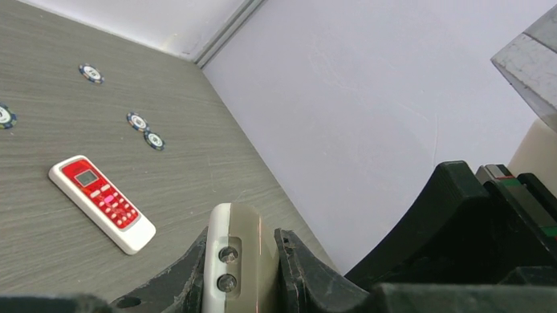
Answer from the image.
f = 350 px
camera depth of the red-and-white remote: 39.4 centimetres
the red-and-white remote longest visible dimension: 13.3 centimetres
